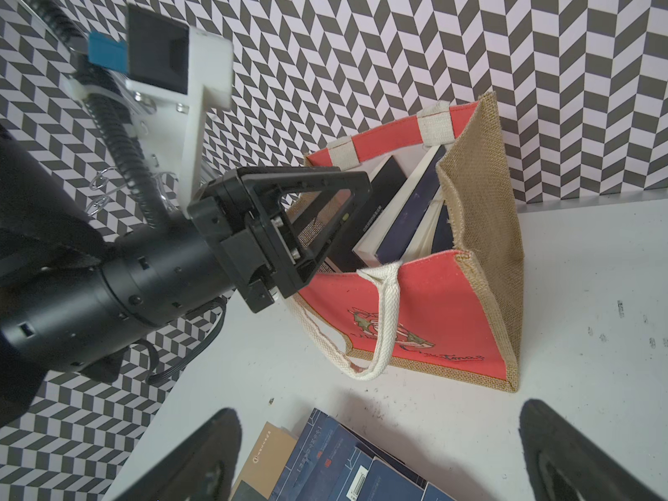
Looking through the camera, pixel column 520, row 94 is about 0.351 metres away.
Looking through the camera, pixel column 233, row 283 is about 0.179 metres away.
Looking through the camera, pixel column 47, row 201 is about 0.139 metres away.
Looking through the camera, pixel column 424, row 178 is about 0.281 metres away.
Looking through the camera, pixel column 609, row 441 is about 0.241 metres away.
